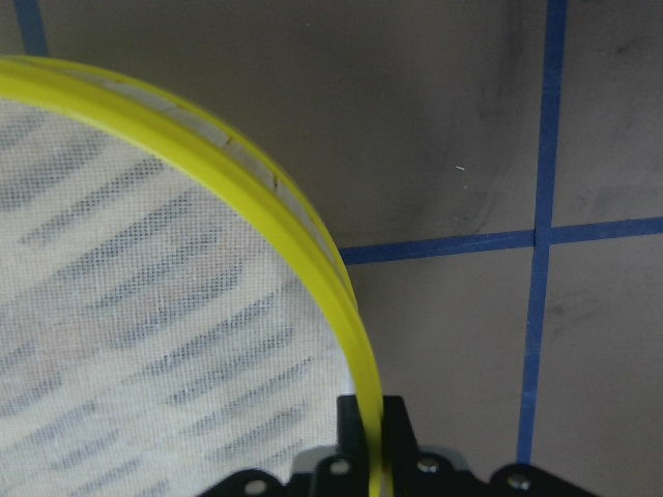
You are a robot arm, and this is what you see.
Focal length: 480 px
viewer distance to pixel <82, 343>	16.4 centimetres
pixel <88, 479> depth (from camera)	18.0 centimetres
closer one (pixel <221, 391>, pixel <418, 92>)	pixel <221, 391>
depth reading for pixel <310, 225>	13.2 centimetres
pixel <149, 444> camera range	17.7 centimetres
